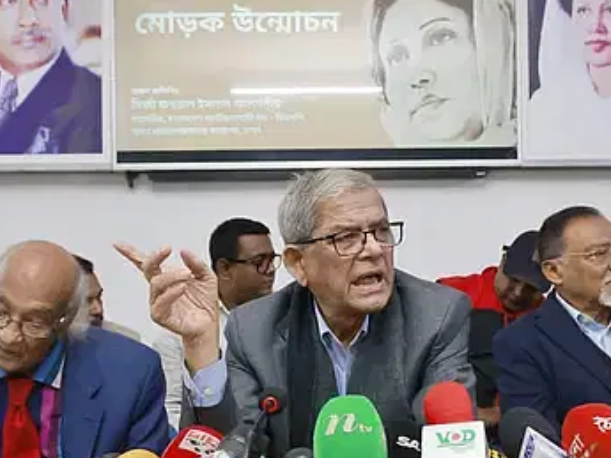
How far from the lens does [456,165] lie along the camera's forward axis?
11.2 feet

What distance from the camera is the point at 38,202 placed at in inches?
140

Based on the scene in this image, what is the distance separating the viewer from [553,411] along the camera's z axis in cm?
215

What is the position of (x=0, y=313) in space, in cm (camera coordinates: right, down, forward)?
(-69, 19, 196)

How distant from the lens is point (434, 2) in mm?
3448

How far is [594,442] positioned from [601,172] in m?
2.66

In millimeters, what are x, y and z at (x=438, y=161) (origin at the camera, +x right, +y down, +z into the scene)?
(541, -274, 3405)

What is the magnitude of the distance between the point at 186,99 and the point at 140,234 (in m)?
0.59

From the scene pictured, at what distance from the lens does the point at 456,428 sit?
3.45 feet

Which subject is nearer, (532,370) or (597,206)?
(532,370)

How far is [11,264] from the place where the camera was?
199cm

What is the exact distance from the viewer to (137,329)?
3580mm

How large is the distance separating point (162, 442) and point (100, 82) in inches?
72.8

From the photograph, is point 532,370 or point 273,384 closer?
point 273,384

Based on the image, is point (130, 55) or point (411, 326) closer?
point (411, 326)

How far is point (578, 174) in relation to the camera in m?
3.53

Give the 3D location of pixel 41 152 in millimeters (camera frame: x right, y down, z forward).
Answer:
(-1048, -303, 3423)

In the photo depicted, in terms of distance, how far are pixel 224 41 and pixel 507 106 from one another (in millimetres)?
1190

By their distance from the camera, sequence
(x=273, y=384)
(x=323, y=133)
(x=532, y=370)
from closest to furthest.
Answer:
(x=273, y=384)
(x=532, y=370)
(x=323, y=133)

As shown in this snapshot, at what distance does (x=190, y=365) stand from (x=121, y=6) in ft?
6.81

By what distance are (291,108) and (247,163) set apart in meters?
0.29

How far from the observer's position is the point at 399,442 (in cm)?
113

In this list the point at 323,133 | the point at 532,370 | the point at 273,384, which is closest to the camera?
the point at 273,384
